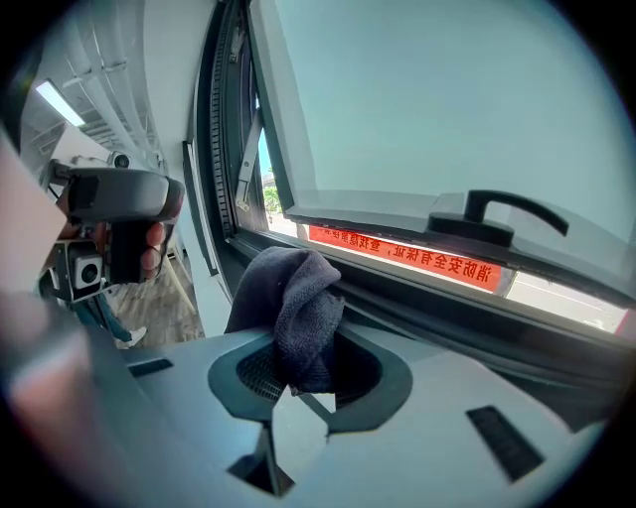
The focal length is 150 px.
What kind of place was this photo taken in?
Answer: It was taken indoors, right beside a window with a dark frame.
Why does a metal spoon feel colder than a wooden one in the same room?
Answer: Metal conducts heat away from your hand faster than wood does.
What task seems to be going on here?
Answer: A gripper seems to be handling a dark cloth by a window, perhaps to wipe it.
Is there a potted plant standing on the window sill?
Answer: No, there is no potted plant on the sill.
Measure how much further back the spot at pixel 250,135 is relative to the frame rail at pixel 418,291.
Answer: 204 mm.
